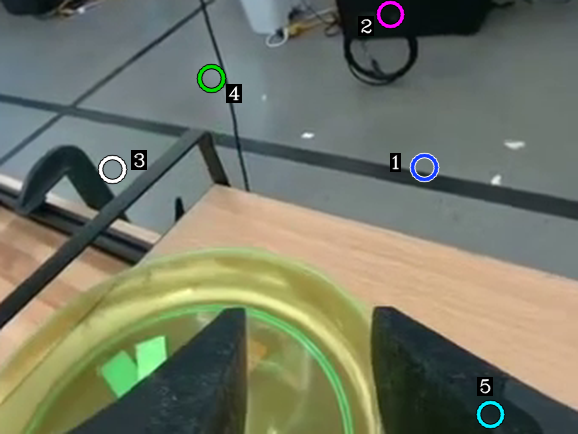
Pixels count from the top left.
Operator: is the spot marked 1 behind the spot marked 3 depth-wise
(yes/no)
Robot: No
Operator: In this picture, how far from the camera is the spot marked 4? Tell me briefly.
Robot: About 9.0 ft.
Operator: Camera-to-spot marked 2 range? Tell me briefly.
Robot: The spot marked 2 sits about 7.2 ft away.
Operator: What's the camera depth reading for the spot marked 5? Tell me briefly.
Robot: Somewhere near 0.2 ft.
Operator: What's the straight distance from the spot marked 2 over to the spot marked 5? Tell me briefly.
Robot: About 7.6 ft apart.
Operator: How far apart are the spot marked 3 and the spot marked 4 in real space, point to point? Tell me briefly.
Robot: Around 2.3 ft, point to point.
